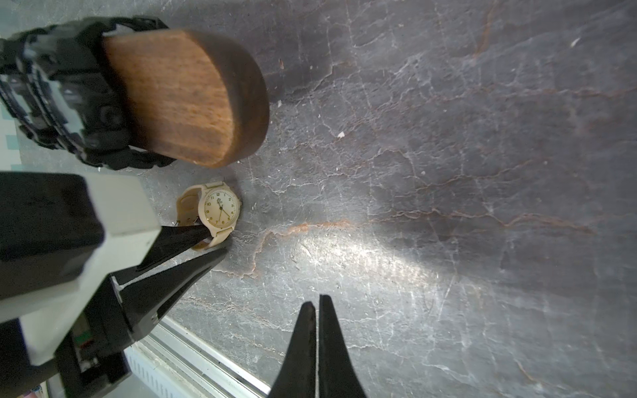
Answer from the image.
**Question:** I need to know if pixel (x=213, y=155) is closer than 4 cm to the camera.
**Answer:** no

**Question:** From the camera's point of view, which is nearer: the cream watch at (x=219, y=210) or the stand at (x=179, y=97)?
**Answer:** stand

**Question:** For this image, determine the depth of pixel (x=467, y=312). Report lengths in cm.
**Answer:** 12.8

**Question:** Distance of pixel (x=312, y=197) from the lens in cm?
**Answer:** 16.3

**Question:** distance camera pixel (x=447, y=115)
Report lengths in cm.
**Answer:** 12.0

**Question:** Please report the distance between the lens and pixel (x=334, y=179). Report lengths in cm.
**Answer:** 15.4

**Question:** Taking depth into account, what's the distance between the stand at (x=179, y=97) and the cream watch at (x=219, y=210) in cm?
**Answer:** 10.3

